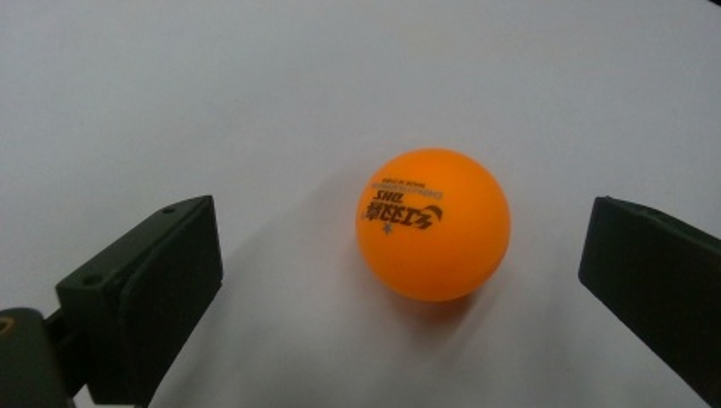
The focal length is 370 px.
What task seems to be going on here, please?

Picking up a ball

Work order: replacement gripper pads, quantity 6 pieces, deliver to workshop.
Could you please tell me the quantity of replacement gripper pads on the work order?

The work order lists 6 pieces.

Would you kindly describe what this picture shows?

An orange table tennis ball with printed lettering rests on a plain pale surface between the two dark jaws of a gripper.

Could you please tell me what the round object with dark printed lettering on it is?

A table tennis ball

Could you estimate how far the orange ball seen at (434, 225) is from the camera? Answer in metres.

0.081 m

